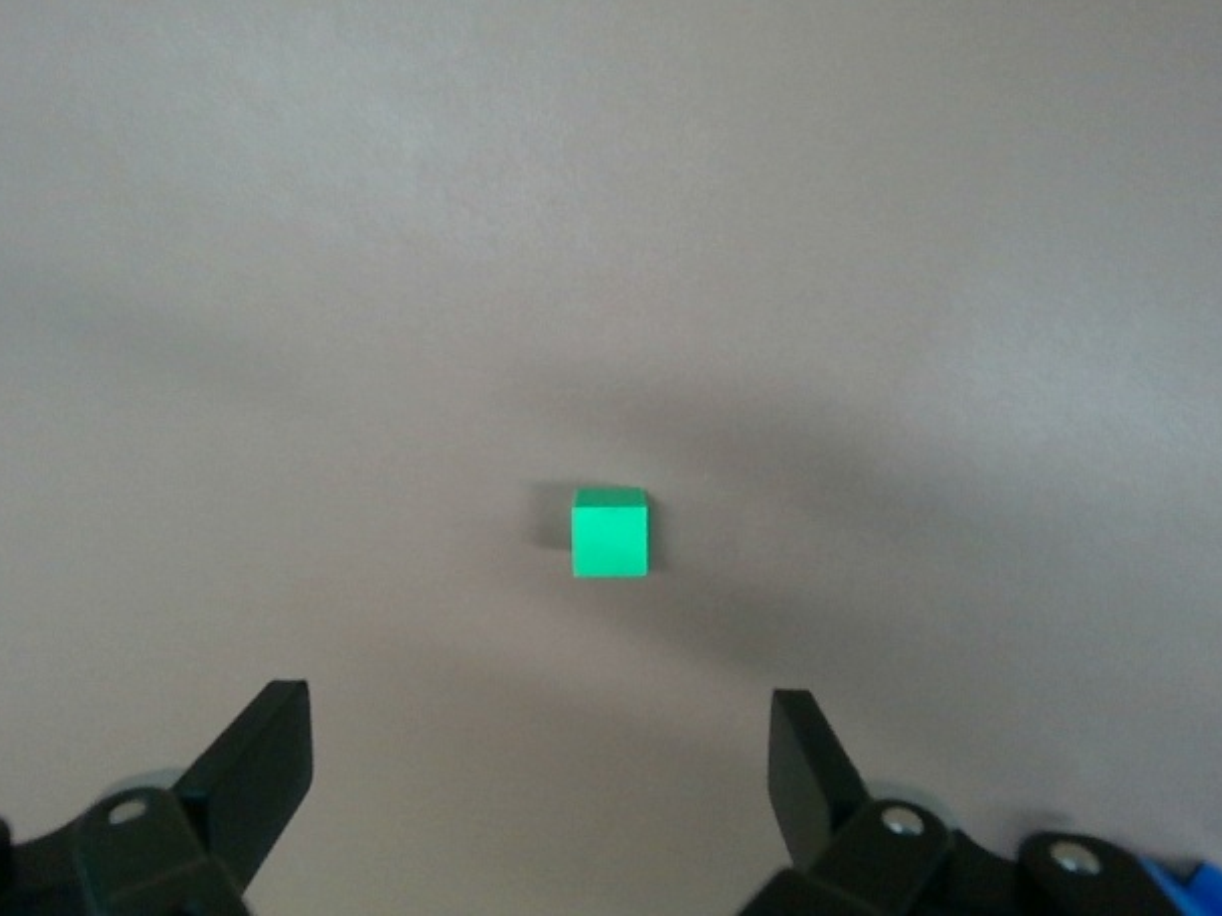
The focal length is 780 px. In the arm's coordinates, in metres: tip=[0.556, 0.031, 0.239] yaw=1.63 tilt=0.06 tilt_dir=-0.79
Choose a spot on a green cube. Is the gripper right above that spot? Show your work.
Green cube: pixel (608, 518)
Where the gripper would land: (586, 521)
Offset right in the picture ≈ 0.011 m
Offset up in the picture ≈ 0.000 m
Picture right, in the arm's axes = (cos(yaw), sin(yaw)) = (cos(1.63), sin(1.63)) = (-0.059, 0.998)
Picture up, in the arm's axes = (-sin(yaw), cos(yaw)) = (-0.998, -0.059)
Move = offset right × picture right + offset up × picture up = 0.011 × (-0.059, 0.998) + 0.000 × (-0.998, -0.059) = (-0.001, 0.011) m
Goal = tip + move = (0.556, 0.031) + (-0.001, 0.011) = (0.555, 0.042) m
Length of the move = √((-0.001)² + 0.011²) = 0.011 m
Lined up (within 0.02 m)? 0.011 < 0.02, so yes
